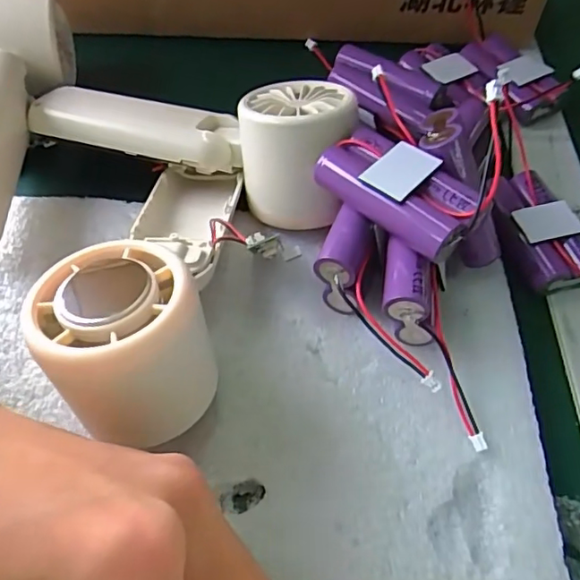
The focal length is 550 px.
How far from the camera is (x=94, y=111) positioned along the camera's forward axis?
28.3cm

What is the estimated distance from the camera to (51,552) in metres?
0.13

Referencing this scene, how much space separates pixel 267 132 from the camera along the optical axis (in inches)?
9.40

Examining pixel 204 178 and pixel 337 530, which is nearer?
pixel 337 530

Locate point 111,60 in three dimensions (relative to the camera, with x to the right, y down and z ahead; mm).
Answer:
(-121, -155, 374)

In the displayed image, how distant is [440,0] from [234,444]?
0.975 feet

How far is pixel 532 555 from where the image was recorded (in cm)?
19.6

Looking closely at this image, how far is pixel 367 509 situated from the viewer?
0.672 ft

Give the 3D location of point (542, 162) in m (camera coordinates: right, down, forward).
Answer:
(0.149, -0.075, 0.326)

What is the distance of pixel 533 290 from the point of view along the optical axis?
0.26 metres

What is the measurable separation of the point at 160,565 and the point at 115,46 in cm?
34.3

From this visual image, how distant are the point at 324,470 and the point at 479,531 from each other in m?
0.06

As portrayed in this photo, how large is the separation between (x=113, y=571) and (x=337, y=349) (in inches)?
5.36

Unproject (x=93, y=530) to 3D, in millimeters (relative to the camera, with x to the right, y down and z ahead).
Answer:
(-46, 56, 128)

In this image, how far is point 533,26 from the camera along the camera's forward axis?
36.4cm

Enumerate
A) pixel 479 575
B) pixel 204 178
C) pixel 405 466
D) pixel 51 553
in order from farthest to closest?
pixel 204 178, pixel 405 466, pixel 479 575, pixel 51 553

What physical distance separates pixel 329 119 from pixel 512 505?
16.7 centimetres

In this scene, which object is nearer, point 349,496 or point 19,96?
point 349,496

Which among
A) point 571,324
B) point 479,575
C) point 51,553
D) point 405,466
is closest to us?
point 51,553

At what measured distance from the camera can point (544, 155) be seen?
32.7 centimetres

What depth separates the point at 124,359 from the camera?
16.5cm

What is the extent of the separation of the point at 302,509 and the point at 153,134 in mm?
184

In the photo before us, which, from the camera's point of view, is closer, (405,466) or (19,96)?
(405,466)
